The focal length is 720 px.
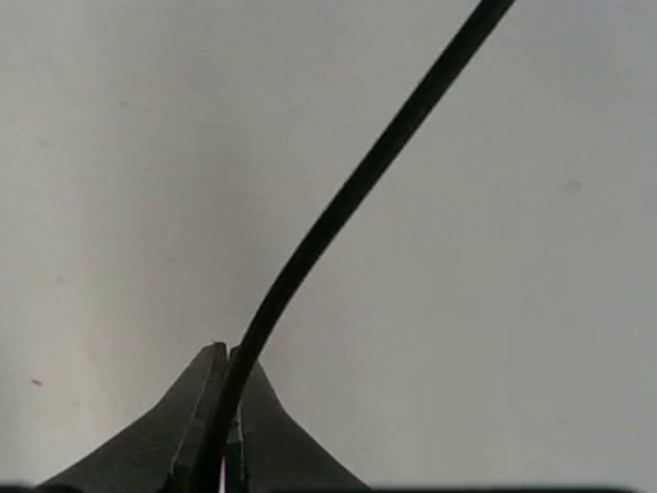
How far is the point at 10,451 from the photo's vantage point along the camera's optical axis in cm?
30.9

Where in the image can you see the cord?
[396, 137]

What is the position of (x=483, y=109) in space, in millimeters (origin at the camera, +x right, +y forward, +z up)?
(91, 446, 81)

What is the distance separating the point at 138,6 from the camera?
0.373 meters

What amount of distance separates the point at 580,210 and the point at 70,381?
1.042 feet

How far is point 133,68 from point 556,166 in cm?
26.0

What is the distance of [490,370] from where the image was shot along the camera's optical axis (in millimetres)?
415

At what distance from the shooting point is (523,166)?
0.450m

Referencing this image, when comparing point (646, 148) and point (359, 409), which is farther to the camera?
point (646, 148)

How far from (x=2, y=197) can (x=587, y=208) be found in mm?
340

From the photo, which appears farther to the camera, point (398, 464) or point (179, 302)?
point (398, 464)

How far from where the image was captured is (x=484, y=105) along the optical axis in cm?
44.7

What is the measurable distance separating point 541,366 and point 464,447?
7.0cm

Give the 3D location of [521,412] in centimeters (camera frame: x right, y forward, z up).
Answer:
(10.9, 41.7, -9.5)

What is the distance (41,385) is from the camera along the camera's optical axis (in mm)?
320

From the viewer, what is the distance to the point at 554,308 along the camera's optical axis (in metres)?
0.439

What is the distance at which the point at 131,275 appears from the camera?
346 millimetres

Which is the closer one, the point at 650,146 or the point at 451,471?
the point at 451,471
